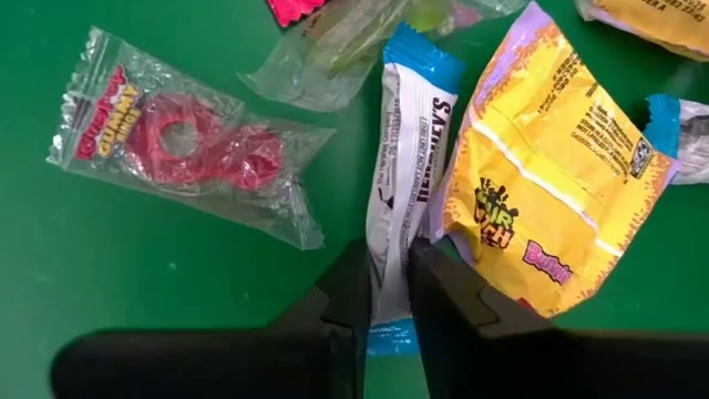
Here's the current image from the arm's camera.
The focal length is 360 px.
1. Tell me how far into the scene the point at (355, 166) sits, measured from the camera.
11.4 centimeters
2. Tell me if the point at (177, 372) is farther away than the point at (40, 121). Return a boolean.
false
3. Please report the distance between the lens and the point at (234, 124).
10.6 centimeters
